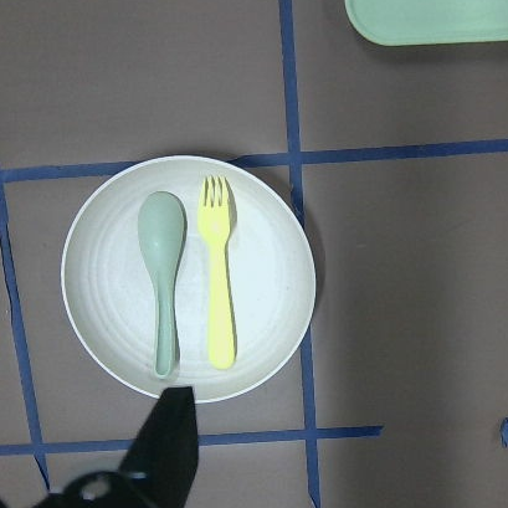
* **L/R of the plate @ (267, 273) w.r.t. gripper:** Left
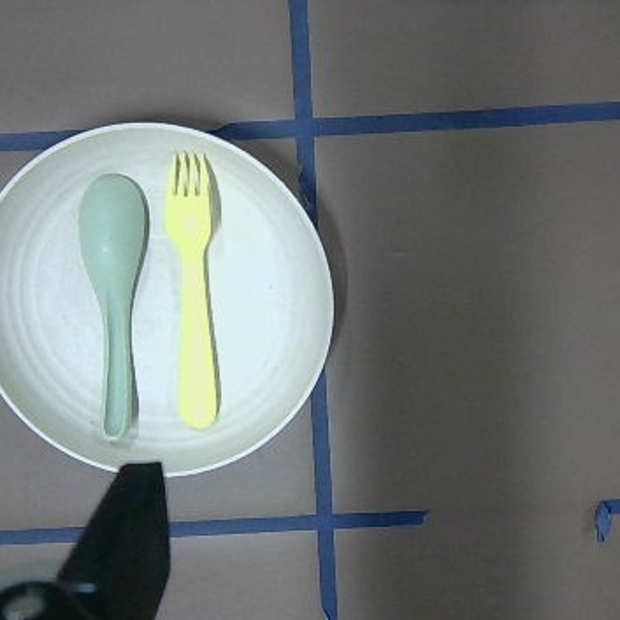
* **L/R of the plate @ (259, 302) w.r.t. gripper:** Left
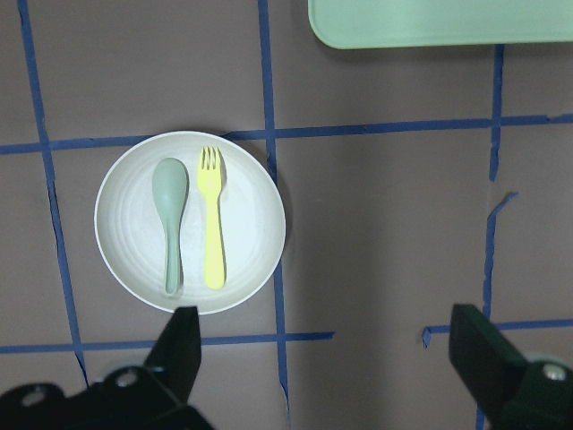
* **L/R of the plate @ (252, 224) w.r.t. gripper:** Left
